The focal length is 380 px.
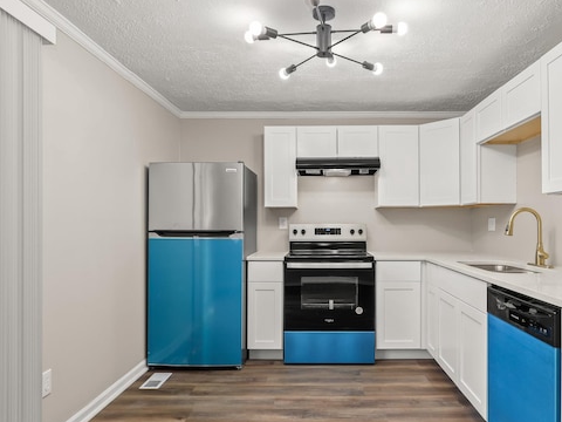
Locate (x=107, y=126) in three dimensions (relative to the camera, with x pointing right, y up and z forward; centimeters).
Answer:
(-116, 57, 270)

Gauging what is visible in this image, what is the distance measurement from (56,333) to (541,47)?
11.0 feet

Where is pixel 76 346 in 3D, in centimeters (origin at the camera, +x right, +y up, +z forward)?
(-119, -80, 233)

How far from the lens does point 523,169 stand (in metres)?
2.87

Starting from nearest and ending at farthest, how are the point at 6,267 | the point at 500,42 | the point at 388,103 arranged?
1. the point at 6,267
2. the point at 500,42
3. the point at 388,103

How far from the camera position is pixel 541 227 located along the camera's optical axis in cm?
249

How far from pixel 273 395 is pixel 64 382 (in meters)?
1.27

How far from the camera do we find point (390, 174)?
11.7 feet

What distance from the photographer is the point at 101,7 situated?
2108mm

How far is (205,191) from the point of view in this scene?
3.16 metres

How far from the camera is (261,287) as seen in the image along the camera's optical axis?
10.8 feet

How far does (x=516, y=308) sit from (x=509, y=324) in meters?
0.11

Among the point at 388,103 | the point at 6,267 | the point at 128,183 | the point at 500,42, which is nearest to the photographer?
the point at 6,267

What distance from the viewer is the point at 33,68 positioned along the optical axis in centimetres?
186

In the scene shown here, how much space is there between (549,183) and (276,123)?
2.63m

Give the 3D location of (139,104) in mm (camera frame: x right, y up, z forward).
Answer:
(-1116, 844, 3192)

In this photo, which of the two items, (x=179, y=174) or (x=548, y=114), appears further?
(x=179, y=174)

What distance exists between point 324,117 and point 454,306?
7.42 feet

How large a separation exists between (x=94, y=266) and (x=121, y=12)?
1.49 meters

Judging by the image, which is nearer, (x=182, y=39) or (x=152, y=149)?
(x=182, y=39)

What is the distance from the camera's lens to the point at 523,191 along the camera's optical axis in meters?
2.87

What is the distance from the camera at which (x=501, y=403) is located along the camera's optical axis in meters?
1.81

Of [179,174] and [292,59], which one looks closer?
[292,59]
